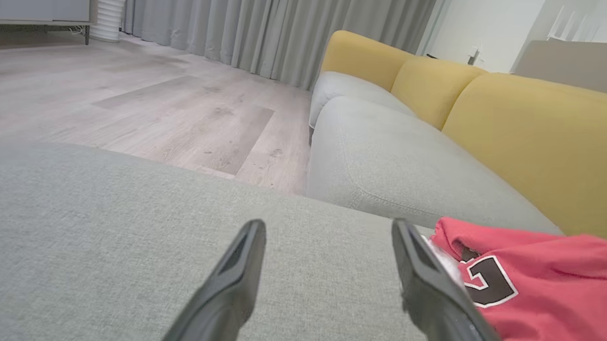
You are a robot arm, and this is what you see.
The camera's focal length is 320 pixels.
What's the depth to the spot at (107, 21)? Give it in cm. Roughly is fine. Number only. 275
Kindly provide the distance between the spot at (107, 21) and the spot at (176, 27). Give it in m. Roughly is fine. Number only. 0.81
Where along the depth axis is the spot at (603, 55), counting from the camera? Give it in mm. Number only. 1144
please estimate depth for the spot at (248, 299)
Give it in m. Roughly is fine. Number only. 0.08
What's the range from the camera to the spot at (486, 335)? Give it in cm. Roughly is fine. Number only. 6
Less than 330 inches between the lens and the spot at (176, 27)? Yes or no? Yes.
